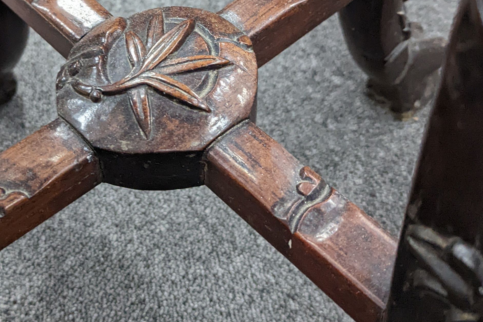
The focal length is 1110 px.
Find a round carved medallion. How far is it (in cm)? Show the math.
Location: (156, 92)
Endpoints: (79, 131), (251, 45)
Size in pixels = √((251 - 79)² + (131 - 45)²) = 192 px
True size ≈ 11.9 cm
Distance = focal length × true size / size in pixels = 1110 × 11.9 / 192 = 68.8 cm
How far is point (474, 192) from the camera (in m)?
0.50
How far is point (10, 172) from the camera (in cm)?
65.2
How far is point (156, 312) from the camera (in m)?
0.80
